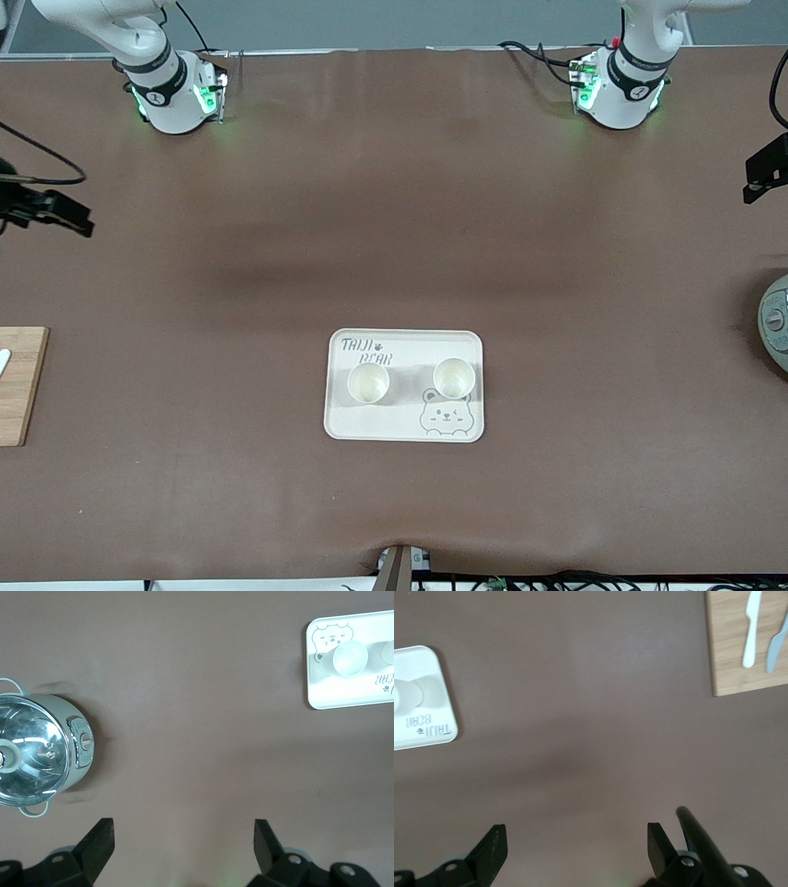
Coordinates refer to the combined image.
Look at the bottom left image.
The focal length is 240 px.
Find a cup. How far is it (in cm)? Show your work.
Pixel: (350, 657)
Edge pixels: (337, 647), (351, 675)
Span in pixels = sqrt((351 - 337)^2 + (675 - 647)^2) = 31 px
Physical span: about 7.3 cm
Distance = focal length * physical span / span in pixels = 240 * 7.3 / 31 = 56.5 cm
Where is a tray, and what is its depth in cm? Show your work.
Pixel: (345, 695)
Edge pixels: (349, 615), (352, 705)
Span in pixels = sqrt((352 - 349)^2 + (705 - 615)^2) = 90 px
Physical span: about 22.2 cm
Distance = focal length * physical span / span in pixels = 240 * 22.2 / 90 = 59.2 cm
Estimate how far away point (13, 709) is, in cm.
53.0
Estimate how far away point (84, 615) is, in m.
0.583
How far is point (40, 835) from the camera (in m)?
0.681
